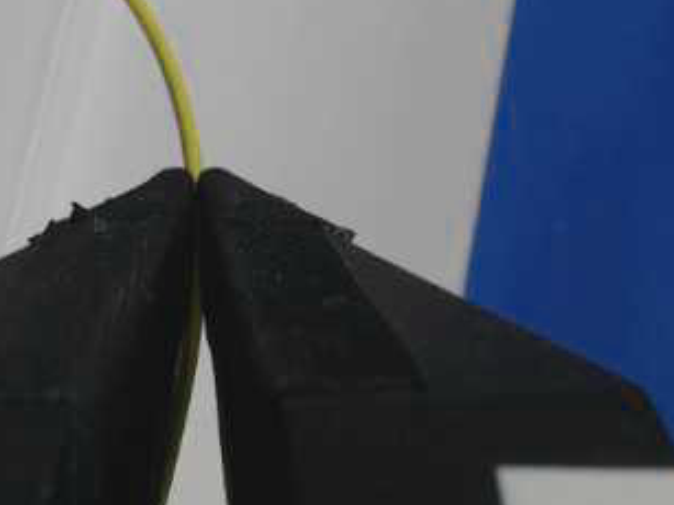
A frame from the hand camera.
Which one is more distant from the lens: the point at column 73, row 304 or the point at column 556, row 466?
Of the pair the point at column 73, row 304 and the point at column 556, row 466, the one farther out is the point at column 73, row 304.
Which one is more distant from the lens: the point at column 345, row 293 or the point at column 391, row 369?
Of the pair the point at column 345, row 293 and the point at column 391, row 369, the one farther out is the point at column 345, row 293.
Which one is more distant from the lens: the point at column 637, row 481 or the point at column 622, row 310?
Of the pair the point at column 637, row 481 and the point at column 622, row 310, the one farther out is the point at column 622, row 310.
Can you tell how far the point at column 486, row 293 is from the camera?
Looking through the camera, the point at column 486, row 293 is about 28.4 cm away.
Estimate the real-world distance between the point at column 622, row 310 and the point at column 73, row 304.
The point at column 73, row 304 lies at a distance from the point at column 622, row 310 of about 20.8 cm.
